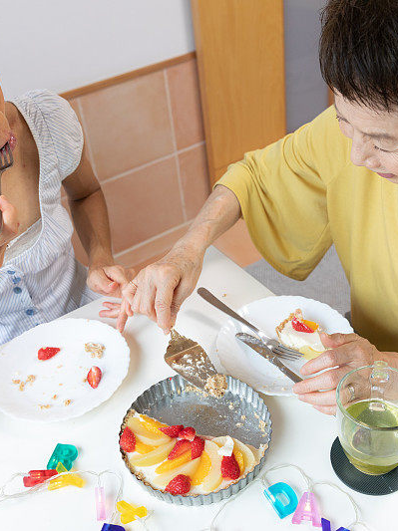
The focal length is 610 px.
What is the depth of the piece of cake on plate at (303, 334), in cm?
112.9
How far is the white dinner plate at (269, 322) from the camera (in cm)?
113.1
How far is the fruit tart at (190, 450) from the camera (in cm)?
89.7
